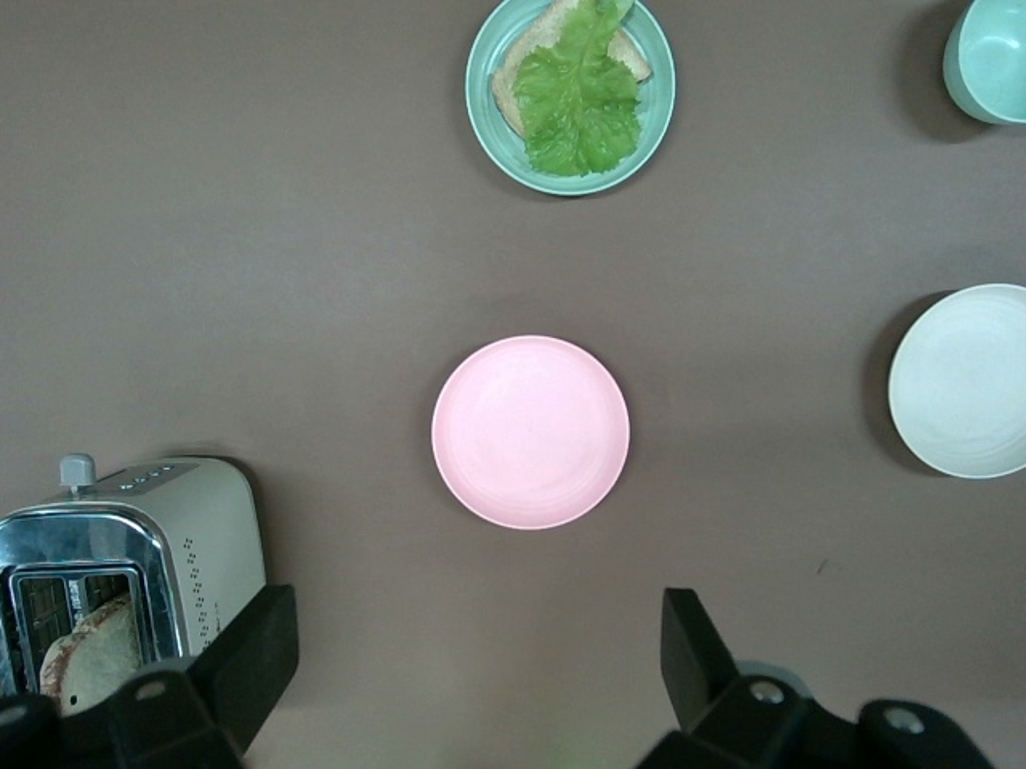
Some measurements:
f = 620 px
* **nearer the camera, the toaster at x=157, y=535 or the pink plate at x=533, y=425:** The toaster
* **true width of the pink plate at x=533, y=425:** 200 millimetres
